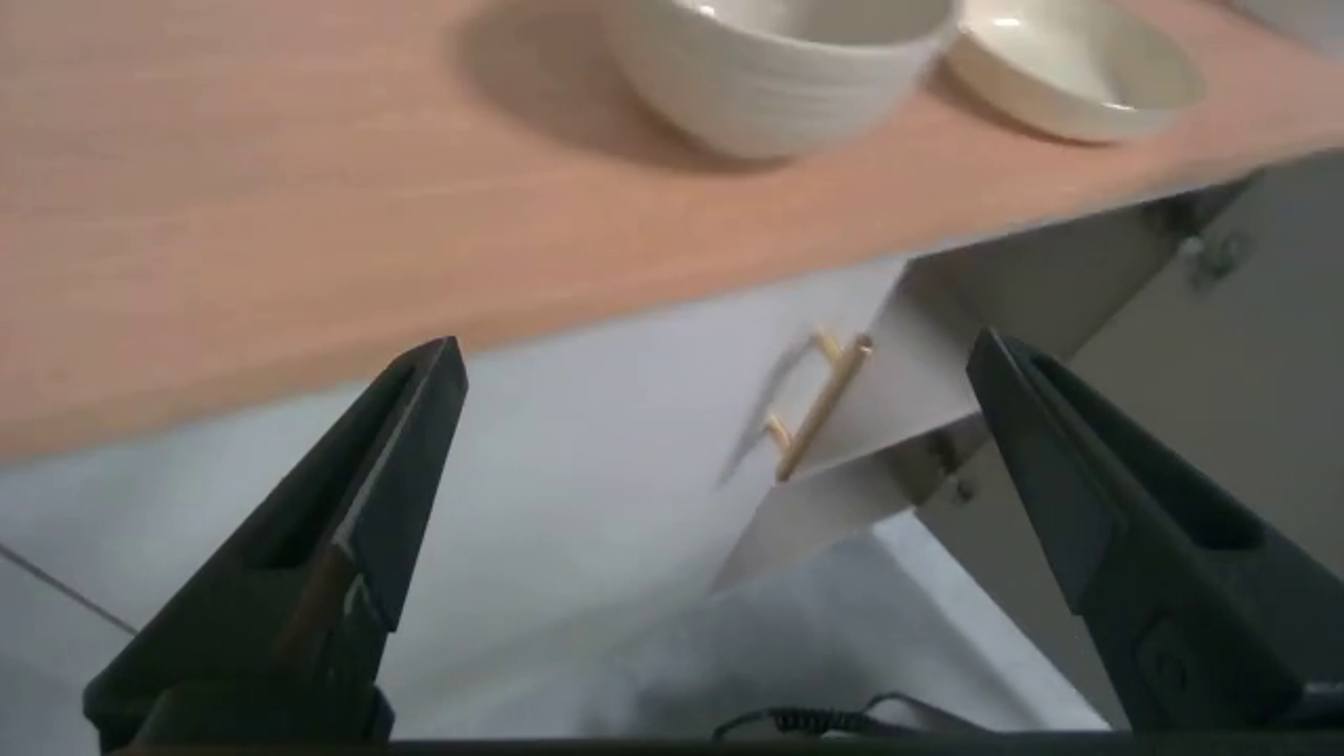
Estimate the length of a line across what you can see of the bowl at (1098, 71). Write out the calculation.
Real span: about 14.2 cm
Edges: (954, 71), (1198, 71)
Span in pixels = 1198 - 954 = 244 px
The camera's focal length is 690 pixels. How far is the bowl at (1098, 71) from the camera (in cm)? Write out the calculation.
Distance from the camera = focal length * real span / span in pixels = 690 * 14.2 / 244 = 40.2 cm
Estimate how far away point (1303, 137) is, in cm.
43.4
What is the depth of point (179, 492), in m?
0.213
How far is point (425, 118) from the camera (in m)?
0.258
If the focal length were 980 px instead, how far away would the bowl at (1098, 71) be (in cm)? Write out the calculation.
Distance from the camera = focal length * real span / span in pixels = 980 * 14.2 / 244 = 57.0 cm
